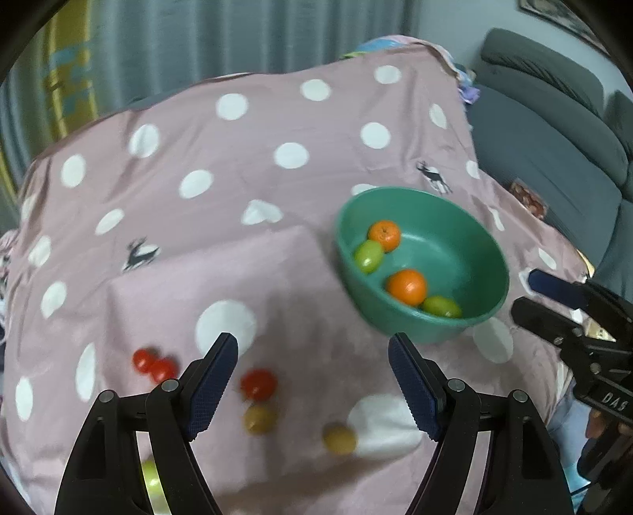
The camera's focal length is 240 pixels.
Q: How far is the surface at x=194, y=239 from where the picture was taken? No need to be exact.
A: Approx. 32 centimeters.
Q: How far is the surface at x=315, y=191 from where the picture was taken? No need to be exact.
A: Approx. 41 centimeters.
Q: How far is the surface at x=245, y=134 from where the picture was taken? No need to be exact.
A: Approx. 44 centimeters.
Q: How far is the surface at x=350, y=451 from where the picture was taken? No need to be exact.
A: Approx. 16 centimeters.
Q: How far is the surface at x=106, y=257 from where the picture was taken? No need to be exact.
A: Approx. 29 centimeters.
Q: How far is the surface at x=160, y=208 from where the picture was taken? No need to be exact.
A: Approx. 37 centimeters.
